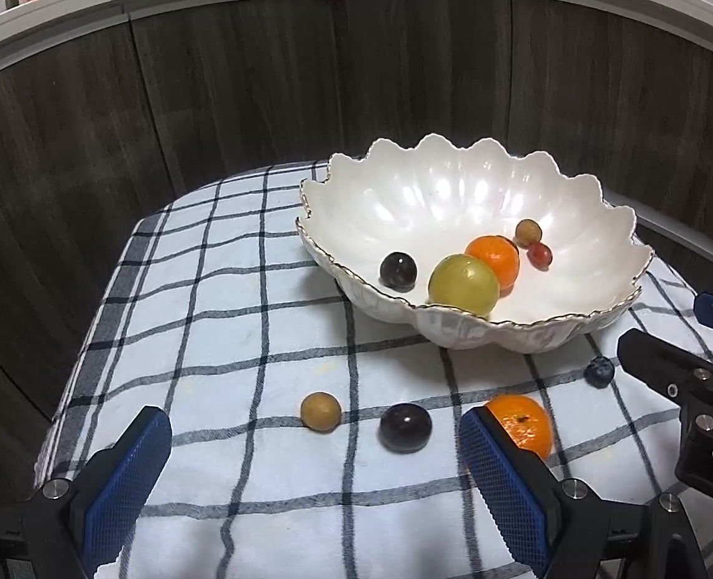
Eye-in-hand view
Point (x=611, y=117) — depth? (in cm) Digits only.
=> 47.6
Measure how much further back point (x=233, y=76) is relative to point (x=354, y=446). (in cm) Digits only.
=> 35.7
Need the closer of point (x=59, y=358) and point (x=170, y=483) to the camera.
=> point (x=170, y=483)
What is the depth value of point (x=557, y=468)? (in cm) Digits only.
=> 17.8
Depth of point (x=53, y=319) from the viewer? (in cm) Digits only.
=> 43.9
